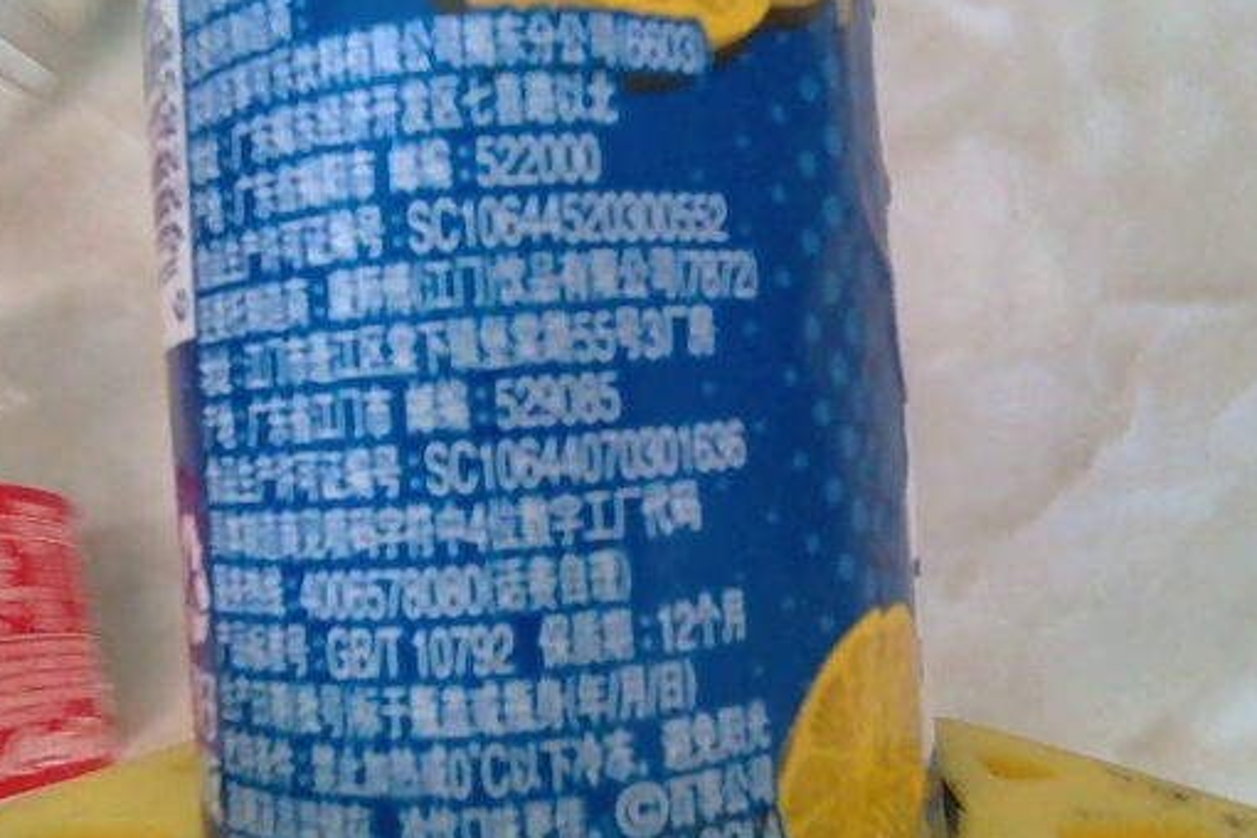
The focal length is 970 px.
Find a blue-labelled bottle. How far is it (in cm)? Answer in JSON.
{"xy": [543, 415], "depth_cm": 5.5}
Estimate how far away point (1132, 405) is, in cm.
15.0
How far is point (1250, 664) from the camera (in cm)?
14.1
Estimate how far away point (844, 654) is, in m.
0.06
